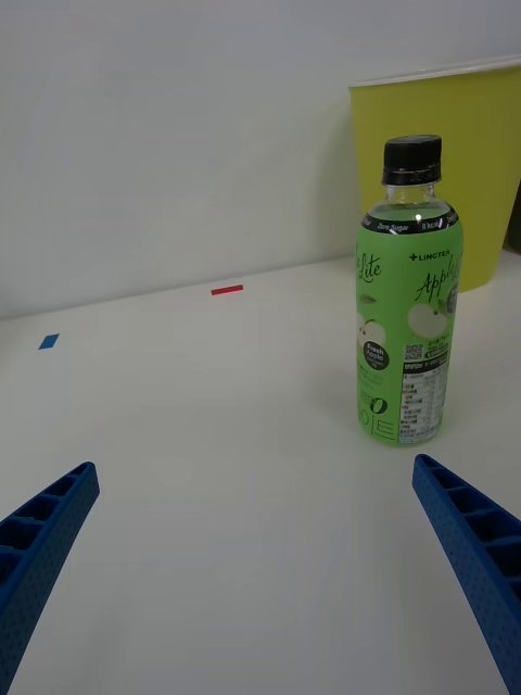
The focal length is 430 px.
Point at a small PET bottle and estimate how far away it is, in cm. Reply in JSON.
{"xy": [409, 302], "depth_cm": 25.3}
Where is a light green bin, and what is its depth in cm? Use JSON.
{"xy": [456, 152], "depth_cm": 41.3}
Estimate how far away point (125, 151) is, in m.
0.54
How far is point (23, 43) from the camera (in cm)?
47.3
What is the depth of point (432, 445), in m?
0.32
